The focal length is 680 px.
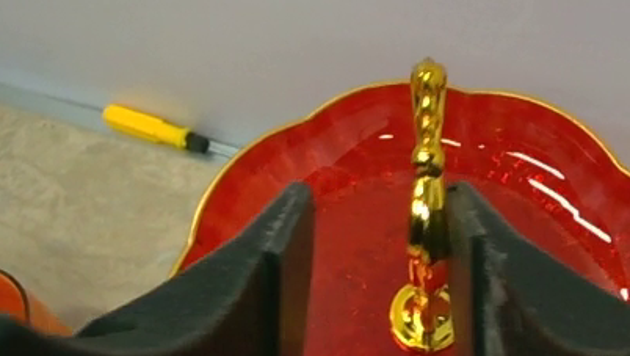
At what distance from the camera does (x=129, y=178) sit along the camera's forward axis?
53.7cm

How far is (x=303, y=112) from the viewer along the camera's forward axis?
487 mm

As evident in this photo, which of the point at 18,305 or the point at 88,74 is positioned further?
the point at 88,74

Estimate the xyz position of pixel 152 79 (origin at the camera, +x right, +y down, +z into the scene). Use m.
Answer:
(-0.122, -0.076, 0.527)

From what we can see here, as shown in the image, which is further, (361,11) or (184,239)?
(184,239)

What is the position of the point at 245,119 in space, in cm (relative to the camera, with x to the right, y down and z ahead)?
(-5.2, -4.5, 52.3)

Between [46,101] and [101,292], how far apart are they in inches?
7.59

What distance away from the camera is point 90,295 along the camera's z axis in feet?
1.61

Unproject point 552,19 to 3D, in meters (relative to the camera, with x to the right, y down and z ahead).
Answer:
(0.121, -0.081, 0.333)

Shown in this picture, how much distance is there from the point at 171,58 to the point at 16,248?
0.579 feet

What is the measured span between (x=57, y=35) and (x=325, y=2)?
24.7 cm

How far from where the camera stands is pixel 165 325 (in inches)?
3.08

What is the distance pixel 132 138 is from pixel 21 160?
8.7 cm

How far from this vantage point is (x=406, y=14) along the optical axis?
36.9 centimetres

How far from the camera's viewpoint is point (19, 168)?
21.85 inches

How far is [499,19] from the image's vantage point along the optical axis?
346 millimetres

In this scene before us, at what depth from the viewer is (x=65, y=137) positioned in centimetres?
56.5

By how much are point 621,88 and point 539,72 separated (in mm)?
44

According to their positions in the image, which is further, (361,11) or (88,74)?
(88,74)

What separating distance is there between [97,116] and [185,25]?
0.526ft

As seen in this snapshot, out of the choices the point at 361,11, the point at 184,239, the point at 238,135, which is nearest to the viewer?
the point at 361,11

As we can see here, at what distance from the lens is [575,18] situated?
1.067 ft

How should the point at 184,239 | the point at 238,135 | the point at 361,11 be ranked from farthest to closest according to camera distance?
the point at 238,135, the point at 184,239, the point at 361,11
